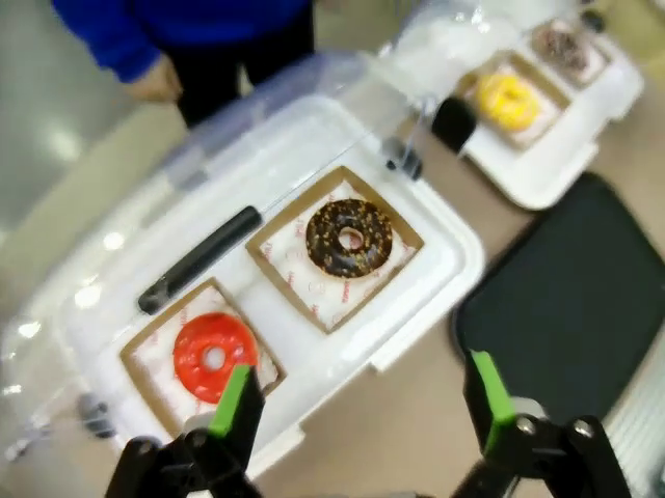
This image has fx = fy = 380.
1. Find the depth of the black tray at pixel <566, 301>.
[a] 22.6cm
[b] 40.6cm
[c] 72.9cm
[b]
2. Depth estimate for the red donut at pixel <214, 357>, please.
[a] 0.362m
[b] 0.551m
[a]
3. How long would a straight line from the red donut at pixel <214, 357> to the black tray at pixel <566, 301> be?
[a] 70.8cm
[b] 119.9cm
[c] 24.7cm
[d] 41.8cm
[d]
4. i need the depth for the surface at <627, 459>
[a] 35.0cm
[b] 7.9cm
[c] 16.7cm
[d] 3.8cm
[a]
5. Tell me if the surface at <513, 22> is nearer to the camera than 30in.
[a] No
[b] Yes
[b]
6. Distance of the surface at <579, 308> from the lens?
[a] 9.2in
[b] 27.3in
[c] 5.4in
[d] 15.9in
[d]
